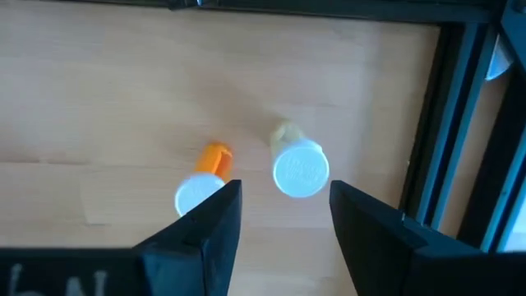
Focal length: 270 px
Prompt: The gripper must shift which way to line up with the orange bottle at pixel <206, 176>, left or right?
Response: left

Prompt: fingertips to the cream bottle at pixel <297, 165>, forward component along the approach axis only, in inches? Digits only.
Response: 0.6

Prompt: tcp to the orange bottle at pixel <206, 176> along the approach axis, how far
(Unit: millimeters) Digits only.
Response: 19

